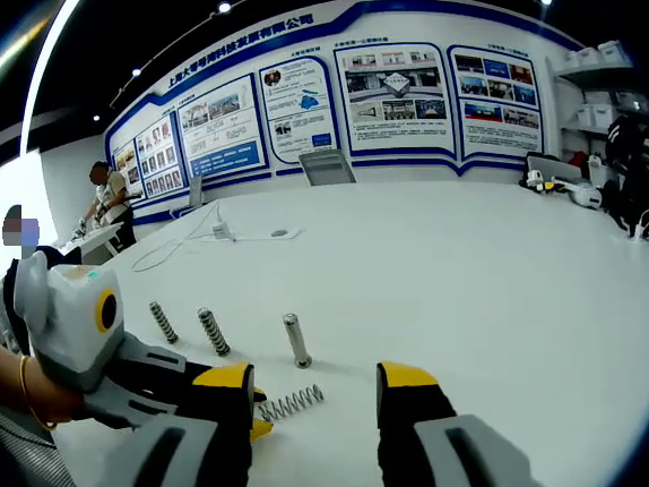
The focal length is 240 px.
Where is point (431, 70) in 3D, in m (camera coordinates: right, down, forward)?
(0.936, -1.504, 1.508)

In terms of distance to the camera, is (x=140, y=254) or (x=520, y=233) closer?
(x=520, y=233)

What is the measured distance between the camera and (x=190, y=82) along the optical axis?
6.696 feet

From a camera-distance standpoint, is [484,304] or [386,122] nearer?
[484,304]

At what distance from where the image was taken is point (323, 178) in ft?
4.946

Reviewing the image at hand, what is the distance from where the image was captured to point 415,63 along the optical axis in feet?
4.987

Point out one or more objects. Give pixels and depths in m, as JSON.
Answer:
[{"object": "spring", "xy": [291, 401], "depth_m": 0.162}, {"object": "pin", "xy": [296, 341], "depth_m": 0.187}]

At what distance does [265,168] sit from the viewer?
2346 mm

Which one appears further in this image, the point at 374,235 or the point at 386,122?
the point at 386,122

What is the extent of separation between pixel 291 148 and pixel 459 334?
7.478 ft

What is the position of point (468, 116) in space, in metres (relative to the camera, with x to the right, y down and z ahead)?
(1.276, -1.132, 1.597)

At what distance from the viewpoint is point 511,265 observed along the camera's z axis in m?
0.286

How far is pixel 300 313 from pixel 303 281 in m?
0.073

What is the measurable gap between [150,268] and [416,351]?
58.6 cm

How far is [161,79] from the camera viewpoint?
207.6cm

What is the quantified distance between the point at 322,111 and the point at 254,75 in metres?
0.844

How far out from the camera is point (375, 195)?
0.778 metres

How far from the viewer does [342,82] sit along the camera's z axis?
1.773 m
